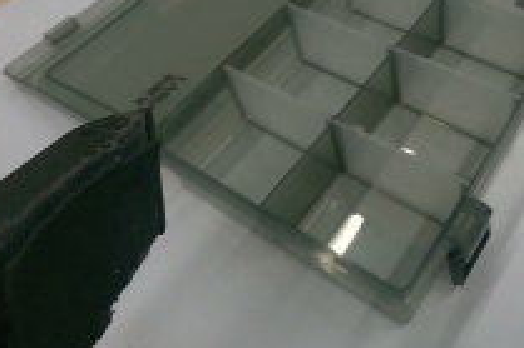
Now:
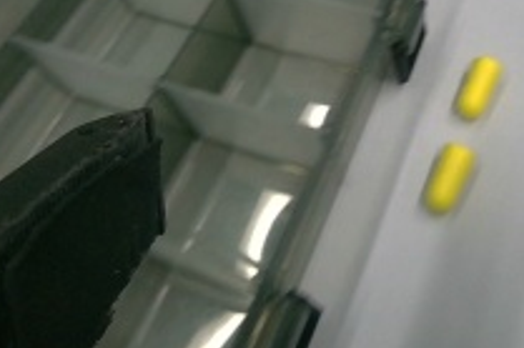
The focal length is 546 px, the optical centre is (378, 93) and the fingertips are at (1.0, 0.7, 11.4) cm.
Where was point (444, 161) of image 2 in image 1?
out of view
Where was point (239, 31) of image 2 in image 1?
[437, 32]
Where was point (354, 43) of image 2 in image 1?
out of view
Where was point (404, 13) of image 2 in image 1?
out of view
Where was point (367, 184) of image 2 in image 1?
out of view
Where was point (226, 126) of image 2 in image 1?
[426, 95]
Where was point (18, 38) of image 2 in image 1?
[290, 3]
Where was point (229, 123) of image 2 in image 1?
[429, 93]
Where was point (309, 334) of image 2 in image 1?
[483, 244]
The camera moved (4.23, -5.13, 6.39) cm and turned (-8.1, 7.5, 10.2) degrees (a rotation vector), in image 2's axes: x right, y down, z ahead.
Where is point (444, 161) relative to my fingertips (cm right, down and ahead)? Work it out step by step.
Match in image 1: out of view, so can't triangulate
Depth by eye ≈ 19.8 cm
Right of the camera = (x − centre x) × depth / focal length = (444 − 378) × 19.8 / 546 = 2.4 cm
Down from the camera = (y − centre y) × depth / focal length = (161 − 93) × 19.8 / 546 = 2.5 cm
Offset = (right, down, depth) − fingertips = (2.4, 2.5, 19.8) − (1.0, 0.7, 11.4) = (1.4, 1.8, 8.4) cm
Between the fingers? no
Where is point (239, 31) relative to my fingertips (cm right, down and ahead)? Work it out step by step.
Match in image 1: (437, 32)
Lens distortion: small
With the camera's turn undone = (437, 32) rotated by (8.1, -7.5, -10.2) degrees = (347, -51)
Shift in x = 347 − 239 = 108 px
Pixels from centre = 347 − 378 = -31 px
Depth = (focal length × move right − pixels from centre × move ahead) / shift = (546 × 4.23 − (-31) × 6.39) / 108 = (2309.58 − (-198.09)) / 108 = 2507.67 / 108 = 23.2 cm
Right of the camera = (x − centre x) × depth / focal length = (239 − 378) × 23.2 / 546 = -5.9 cm
Down from the camera = (y − centre y) × depth / focal length = (31 − 93) × 23.2 / 546 = -2.6 cm
Offset = (right, down, depth) − fingertips = (-5.9, -2.6, 23.2) − (1.0, 0.7, 11.4) = (-6.9, -3.3, 11.8) cm
Between the fingers? no
